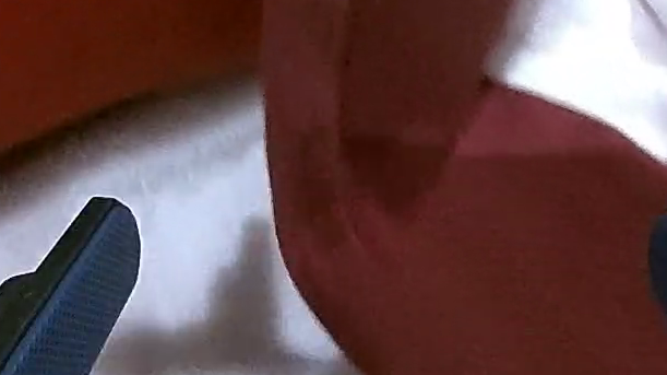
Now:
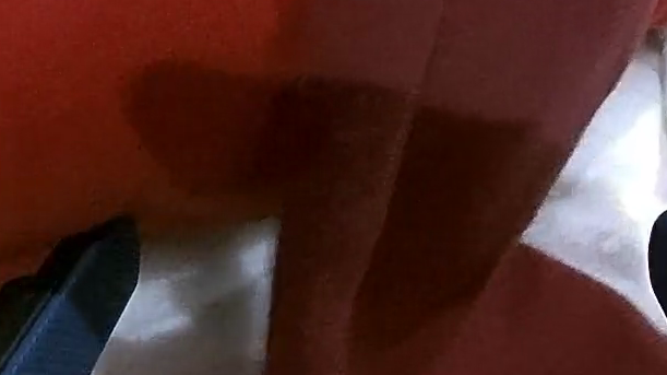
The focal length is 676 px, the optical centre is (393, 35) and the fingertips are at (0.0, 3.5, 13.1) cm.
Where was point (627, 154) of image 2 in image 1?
[596, 7]
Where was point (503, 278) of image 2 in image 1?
[487, 111]
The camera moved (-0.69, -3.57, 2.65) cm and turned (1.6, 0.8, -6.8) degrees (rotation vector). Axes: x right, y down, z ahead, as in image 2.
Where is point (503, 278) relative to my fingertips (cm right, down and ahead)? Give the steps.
In image 1: (487, 111)
Lens distortion: too large to triangulate
Depth ≈ 17.9 cm
Right of the camera ≈ 3.1 cm
Down from the camera ≈ 6.8 cm
Offset = (right, down, depth) − fingertips = (3.1, 6.8, 17.9) − (0.0, 3.5, 13.1) = (3.1, 3.3, 4.8) cm
Between the fingers? no
